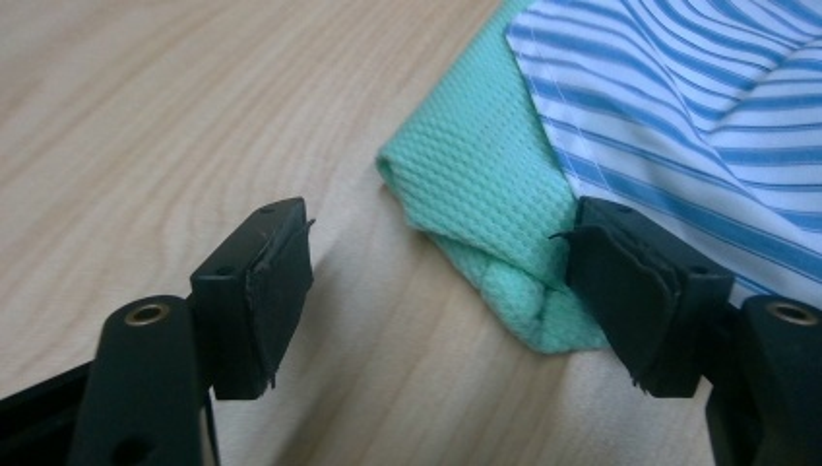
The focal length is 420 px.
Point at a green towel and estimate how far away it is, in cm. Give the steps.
Location: (475, 185)
Edge pixels: (403, 207), (560, 172)
Size in pixels = √((560 - 403)² + (207 - 172)²) = 161 px
True size ≈ 3.8 cm
Distance = focal length × true size / size in pixels = 420 × 3.8 / 161 = 9.9 cm
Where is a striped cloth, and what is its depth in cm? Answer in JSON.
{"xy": [681, 107], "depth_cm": 11.3}
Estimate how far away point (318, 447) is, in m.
0.09
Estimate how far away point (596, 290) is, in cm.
8.5
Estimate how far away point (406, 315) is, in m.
0.10
